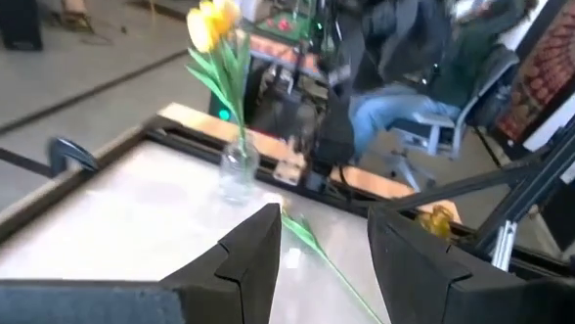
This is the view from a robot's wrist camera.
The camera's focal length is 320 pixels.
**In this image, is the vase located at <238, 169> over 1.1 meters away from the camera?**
nope

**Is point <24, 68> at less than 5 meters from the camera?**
yep

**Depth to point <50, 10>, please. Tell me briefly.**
I'd estimate 3.43 meters.

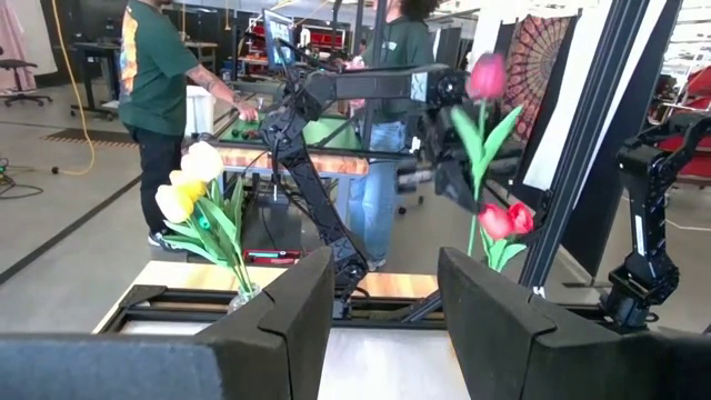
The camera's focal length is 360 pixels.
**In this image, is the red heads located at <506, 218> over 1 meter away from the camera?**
nope

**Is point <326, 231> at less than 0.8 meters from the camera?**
yep

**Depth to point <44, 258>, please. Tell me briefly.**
I'd estimate 2.19 meters.

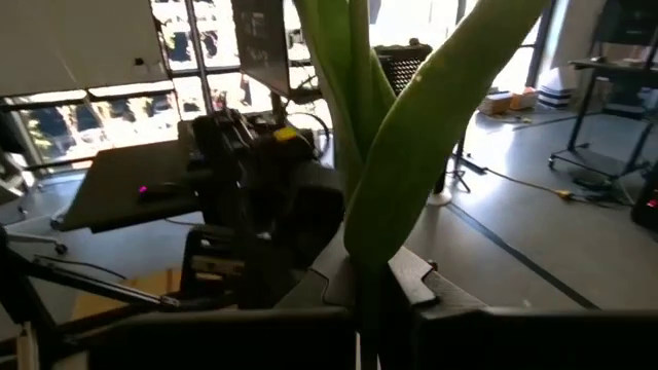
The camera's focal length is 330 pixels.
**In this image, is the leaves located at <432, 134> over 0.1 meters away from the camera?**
nope

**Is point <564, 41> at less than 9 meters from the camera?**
yep

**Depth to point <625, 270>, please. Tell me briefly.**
I'd estimate 2.01 meters.

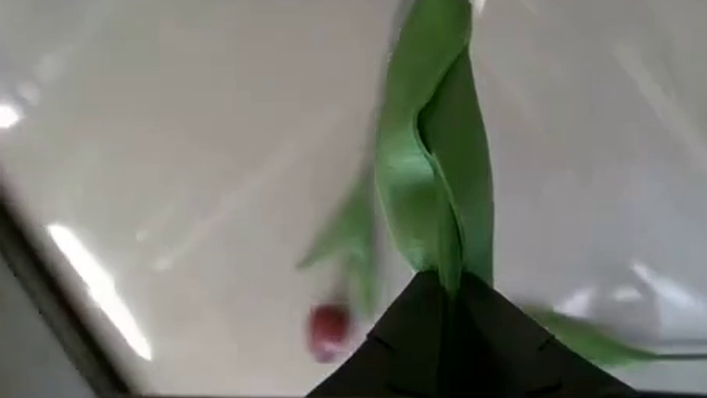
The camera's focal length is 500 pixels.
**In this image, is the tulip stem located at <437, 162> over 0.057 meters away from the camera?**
yep

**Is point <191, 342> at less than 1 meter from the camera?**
yep

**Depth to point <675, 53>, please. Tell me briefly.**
I'd estimate 0.29 meters.

